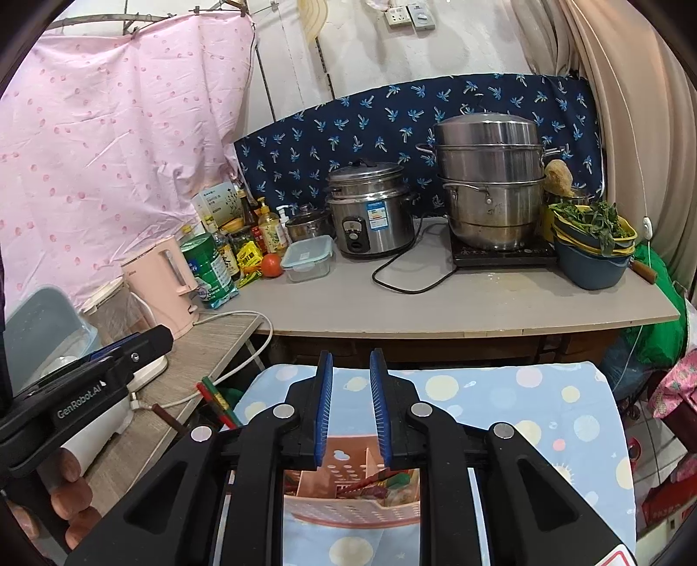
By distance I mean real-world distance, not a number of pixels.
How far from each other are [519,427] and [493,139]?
535mm

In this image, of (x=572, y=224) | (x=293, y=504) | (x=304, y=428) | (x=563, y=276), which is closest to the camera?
(x=304, y=428)

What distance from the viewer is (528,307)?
0.46m

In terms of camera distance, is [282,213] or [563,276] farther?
[282,213]

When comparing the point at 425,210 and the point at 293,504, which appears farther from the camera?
the point at 425,210

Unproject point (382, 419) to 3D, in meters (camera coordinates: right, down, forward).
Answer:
(0.010, 0.041, 0.080)

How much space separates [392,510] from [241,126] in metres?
1.37

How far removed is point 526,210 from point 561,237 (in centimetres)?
10.5

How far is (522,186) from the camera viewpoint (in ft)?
1.55

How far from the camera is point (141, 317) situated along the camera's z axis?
518mm

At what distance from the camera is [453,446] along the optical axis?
0.06m

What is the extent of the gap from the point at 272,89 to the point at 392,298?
1.05 m

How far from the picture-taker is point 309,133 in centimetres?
89.1

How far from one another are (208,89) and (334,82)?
1.670 feet

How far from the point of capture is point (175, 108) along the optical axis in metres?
0.65

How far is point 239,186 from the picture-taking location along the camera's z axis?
1094 mm

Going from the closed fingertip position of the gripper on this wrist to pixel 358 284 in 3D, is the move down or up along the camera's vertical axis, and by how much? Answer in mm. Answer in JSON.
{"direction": "up", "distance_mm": 58}

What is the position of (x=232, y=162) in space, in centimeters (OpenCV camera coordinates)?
(-51.8, -57.3, 101.1)

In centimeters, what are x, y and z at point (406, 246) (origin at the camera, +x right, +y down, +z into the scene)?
(17.2, -14.0, 80.5)

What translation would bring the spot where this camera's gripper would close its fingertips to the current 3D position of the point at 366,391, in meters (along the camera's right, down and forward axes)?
(0.026, 0.133, 0.311)

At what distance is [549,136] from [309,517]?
116.4 centimetres

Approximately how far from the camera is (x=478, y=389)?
0.38 metres

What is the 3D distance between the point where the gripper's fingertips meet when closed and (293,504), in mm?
197

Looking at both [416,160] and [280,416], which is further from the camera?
[416,160]

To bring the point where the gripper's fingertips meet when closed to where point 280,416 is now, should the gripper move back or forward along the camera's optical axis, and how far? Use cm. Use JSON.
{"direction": "back", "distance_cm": 5.5}

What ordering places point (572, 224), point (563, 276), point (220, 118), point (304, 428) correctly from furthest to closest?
point (220, 118) → point (563, 276) → point (572, 224) → point (304, 428)

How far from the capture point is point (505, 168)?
0.46m
